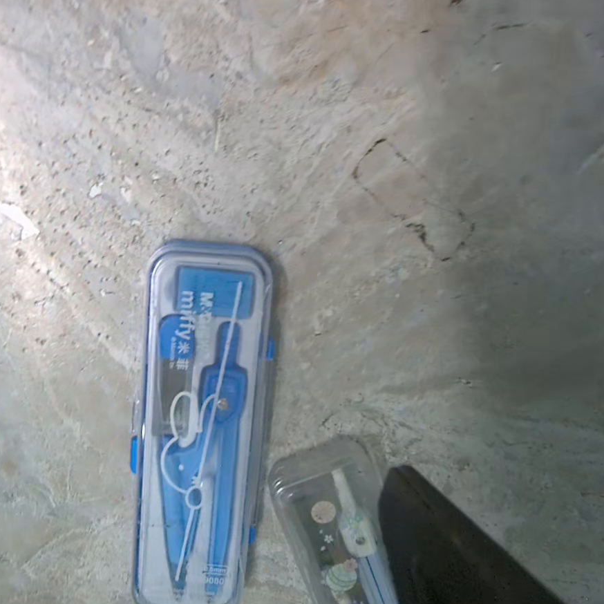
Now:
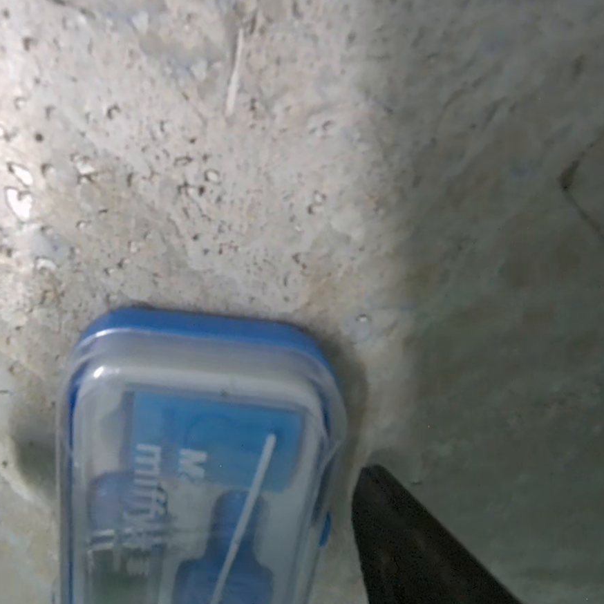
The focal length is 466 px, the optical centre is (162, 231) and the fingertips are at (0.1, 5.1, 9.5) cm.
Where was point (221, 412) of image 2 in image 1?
[218, 275]
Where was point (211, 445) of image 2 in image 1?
[214, 292]
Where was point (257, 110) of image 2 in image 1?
[227, 150]
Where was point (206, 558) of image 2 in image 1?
[214, 362]
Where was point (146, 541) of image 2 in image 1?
[185, 353]
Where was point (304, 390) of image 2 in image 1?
[254, 266]
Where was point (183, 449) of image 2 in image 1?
[201, 299]
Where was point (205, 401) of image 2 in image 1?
[211, 269]
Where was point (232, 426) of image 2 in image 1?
[223, 282]
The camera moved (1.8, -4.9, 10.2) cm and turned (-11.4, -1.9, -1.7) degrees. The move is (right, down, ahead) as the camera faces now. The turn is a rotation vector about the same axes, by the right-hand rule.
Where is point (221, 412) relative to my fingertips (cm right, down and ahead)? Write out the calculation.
Same point in image 1: (218, 275)
Lens distortion: small
Without the rotation = (218, 275) rotated by (11.4, 1.9, 1.7) degrees = (234, 184)
Shift in y = 184 - 412 = -228 px
Pixels from centre = 184 - 231 = -47 px
Depth = (focal length · move down - pixels from centre · move ahead) / shift = (466 · (-4.9) - (-47) · 10.2) / (-228) = (-2283.4 - (-479.4)) / (-228) = -1804 / (-228) = 7.9 cm
Right of the camera ≈ 1.0 cm
Down from the camera ≈ 2.9 cm
From the fingertips = (right, down, depth) - fingertips = (1.0, 2.9, 7.9) - (0.1, 5.1, 9.5) = (0.9, -2.2, -1.6) cm
If I closed now, would that point be between the fingertips? no
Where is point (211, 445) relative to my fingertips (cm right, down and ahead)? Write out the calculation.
Same point in image 1: (214, 292)
Lens distortion: small
Without the rotation = (214, 292) rotated by (11.4, 1.9, 1.7) degrees = (229, 201)
Shift in y = 201 - 445 = -244 px
Pixels from centre = 201 - 231 = -30 px
Depth = (focal length · move down - pixels from centre · move ahead) / shift = (466 · (-4.9) - (-30) · 10.2) / (-244) = (-2283.4 - (-306)) / (-244) = -1977.4 / (-244) = 8.1 cm
Right of the camera ≈ 0.8 cm
Down from the camera ≈ 3.5 cm
From the fingertips = (right, down, depth) - fingertips = (0.8, 3.5, 8.1) - (0.1, 5.1, 9.5) = (0.7, -1.6, -1.4) cm
If I closed now, would that point be between the fingertips? no
